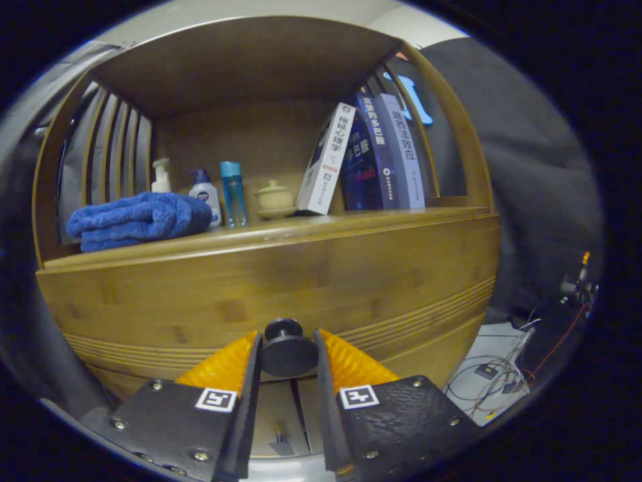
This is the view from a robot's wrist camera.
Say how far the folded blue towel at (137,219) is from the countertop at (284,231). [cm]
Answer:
16.2 centimeters
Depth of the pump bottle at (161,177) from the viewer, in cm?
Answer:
35.2 centimeters
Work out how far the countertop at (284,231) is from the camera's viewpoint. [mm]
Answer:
150 millimeters
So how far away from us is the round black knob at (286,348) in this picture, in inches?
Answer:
4.5 inches
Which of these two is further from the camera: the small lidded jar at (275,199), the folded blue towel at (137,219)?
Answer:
the small lidded jar
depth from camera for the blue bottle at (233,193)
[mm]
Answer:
389 millimeters
